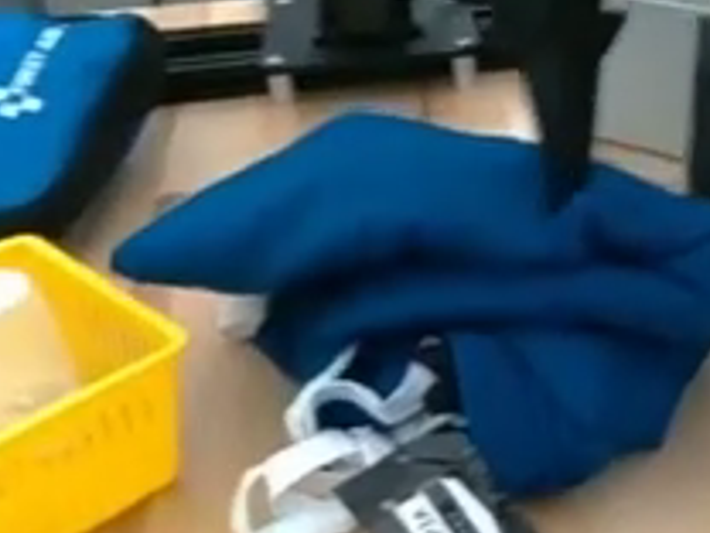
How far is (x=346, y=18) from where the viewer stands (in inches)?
26.86

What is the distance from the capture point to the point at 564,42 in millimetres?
335

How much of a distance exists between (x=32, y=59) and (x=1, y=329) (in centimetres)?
22.5

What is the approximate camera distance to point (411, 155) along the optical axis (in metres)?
0.380

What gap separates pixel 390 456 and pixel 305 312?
78 mm

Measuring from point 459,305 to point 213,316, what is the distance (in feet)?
0.520

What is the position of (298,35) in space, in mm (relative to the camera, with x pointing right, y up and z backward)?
(-29, 134, -698)

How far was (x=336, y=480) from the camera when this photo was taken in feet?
1.126

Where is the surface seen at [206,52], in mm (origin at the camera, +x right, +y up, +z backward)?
(-84, 126, -718)

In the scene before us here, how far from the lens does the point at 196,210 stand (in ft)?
1.300

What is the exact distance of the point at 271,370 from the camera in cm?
44.2

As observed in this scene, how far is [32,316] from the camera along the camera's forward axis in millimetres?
396

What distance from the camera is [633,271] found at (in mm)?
331

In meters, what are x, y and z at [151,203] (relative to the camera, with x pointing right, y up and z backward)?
(-0.096, 0.029, -0.586)

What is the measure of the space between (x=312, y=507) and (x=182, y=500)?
62 millimetres

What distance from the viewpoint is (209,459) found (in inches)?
15.84
